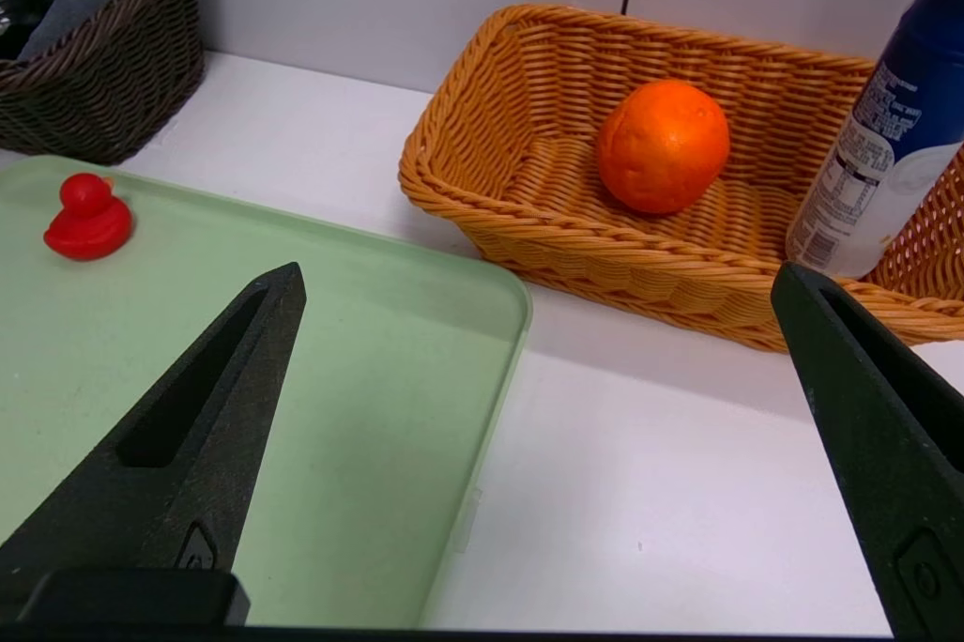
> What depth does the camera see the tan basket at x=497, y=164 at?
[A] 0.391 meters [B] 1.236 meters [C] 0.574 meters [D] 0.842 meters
[A] 0.391 meters
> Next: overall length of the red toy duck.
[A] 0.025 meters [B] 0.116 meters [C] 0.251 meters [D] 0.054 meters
[D] 0.054 meters
